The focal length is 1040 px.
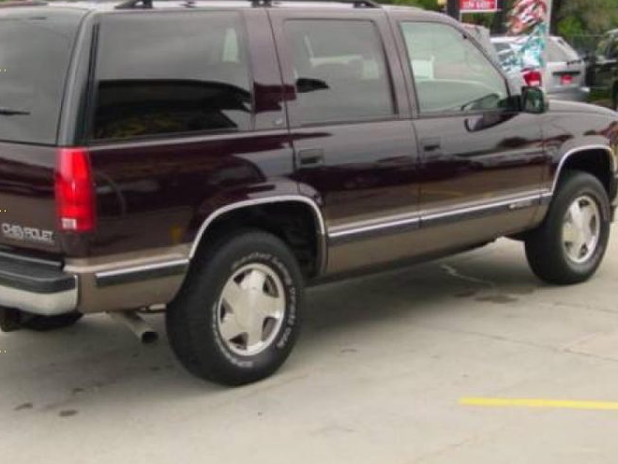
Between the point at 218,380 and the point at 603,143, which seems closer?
the point at 218,380

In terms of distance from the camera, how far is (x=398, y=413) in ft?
16.3

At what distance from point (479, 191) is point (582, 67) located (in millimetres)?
13818

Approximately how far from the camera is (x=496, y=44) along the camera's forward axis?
17.8 metres

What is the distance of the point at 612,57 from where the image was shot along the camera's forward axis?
19.1 meters

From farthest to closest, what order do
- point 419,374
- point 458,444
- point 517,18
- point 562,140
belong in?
point 517,18, point 562,140, point 419,374, point 458,444

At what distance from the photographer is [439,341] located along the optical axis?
616 centimetres

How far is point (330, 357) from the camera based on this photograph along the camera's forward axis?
589 cm

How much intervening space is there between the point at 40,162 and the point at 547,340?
3.16 metres

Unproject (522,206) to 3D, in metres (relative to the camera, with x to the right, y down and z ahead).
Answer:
(1.38, -0.16, 6.81)

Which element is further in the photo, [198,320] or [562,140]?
[562,140]

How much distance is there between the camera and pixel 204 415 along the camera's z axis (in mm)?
4957

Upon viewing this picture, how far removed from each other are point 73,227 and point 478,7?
402 inches

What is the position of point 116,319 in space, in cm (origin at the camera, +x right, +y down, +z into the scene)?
(-98, 44, 527)

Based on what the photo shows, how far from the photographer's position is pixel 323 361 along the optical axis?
5.81 m

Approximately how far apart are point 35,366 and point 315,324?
1.78 m

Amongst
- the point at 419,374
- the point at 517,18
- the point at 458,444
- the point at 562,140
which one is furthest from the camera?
the point at 517,18

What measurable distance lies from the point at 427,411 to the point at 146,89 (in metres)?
2.02

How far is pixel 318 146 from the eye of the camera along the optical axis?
5500 mm

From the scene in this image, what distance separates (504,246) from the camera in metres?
8.90

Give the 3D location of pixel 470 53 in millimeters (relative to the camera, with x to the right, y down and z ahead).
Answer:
(1017, -1126, 6623)

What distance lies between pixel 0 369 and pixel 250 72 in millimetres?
2139

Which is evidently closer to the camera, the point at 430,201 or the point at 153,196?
the point at 153,196
